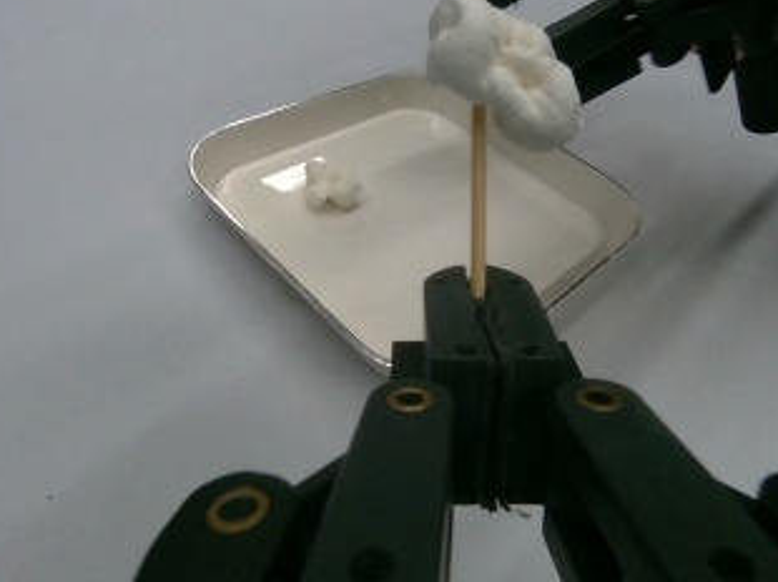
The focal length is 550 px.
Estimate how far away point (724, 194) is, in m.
0.290
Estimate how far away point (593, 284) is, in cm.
22.7
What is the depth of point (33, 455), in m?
0.148
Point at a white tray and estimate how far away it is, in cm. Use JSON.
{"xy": [385, 126], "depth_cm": 28.0}
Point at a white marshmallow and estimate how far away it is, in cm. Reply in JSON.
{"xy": [493, 58], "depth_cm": 9.7}
